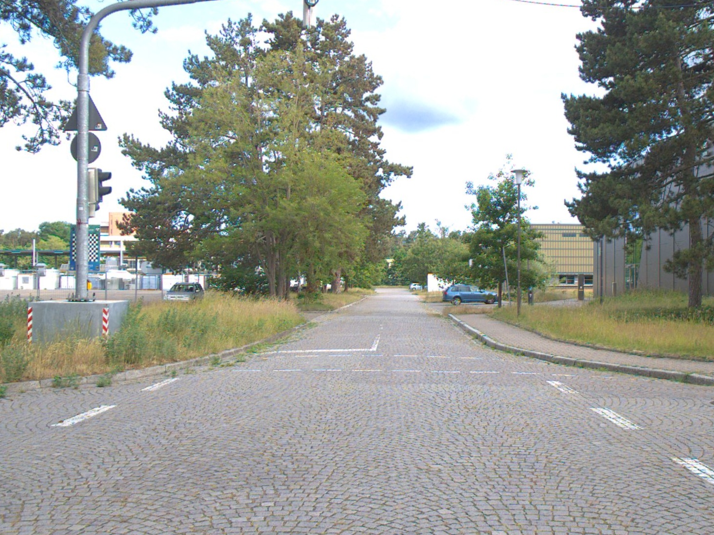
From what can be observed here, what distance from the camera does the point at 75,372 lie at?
12396 mm

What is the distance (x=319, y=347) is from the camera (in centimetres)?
1917

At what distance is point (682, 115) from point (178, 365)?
65.4 feet

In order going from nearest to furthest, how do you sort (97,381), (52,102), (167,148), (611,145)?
1. (97,381)
2. (52,102)
3. (611,145)
4. (167,148)

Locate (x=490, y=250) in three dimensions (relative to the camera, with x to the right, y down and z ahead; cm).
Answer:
(658, -80, 3887)

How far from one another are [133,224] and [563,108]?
28.8m

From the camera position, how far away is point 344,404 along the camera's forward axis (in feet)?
32.6

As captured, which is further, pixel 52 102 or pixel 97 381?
pixel 52 102

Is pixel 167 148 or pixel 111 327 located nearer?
pixel 111 327

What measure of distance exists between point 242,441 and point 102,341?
6.77 metres

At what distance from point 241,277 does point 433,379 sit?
34963 millimetres

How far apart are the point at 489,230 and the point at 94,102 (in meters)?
27.5

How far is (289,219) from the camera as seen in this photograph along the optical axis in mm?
43360

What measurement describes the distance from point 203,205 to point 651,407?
43.9 metres

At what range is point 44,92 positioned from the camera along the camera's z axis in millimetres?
20339

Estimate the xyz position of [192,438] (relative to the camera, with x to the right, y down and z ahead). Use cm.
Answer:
(-160, 159, 780)

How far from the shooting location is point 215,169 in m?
42.8

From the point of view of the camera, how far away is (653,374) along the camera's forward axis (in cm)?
1480

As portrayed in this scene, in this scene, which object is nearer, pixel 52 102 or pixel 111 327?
pixel 111 327

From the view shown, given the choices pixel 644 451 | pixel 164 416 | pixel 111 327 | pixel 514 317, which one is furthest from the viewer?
pixel 514 317

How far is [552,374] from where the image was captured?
13.5 metres

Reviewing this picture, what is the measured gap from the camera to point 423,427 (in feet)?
27.0

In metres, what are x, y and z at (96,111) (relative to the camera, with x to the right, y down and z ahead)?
(-4.97, -2.84, 15.46)
